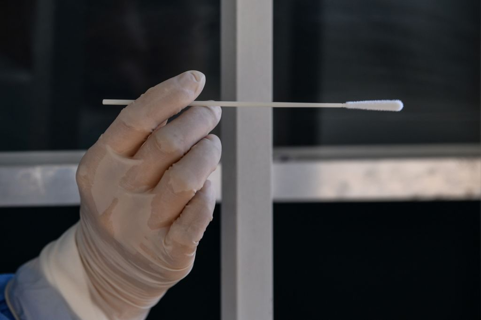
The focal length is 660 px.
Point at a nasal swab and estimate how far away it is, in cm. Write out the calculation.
Location: (248, 103)
Opposite edges: (102, 101), (400, 106)
Size in the image = sqrt((400 - 102)**2 + (106 - 101)**2) = 298 px
Physical size ~ 14.5 cm
Depth = focal length * physical size / size in the image = 660 * 14.5 / 298 = 32.1 cm
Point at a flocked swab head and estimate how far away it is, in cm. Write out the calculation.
Location: (376, 105)
Opposite edges: (345, 104), (402, 105)
Size in the image = sqrt((402 - 345)**2 + (105 - 104)**2) = 57 px
Physical size ~ 2.8 cm
Depth = focal length * physical size / size in the image = 660 * 2.8 / 57 = 32.4 cm
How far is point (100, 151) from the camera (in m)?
0.334
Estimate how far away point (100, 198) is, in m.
0.338
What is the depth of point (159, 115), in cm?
32.9
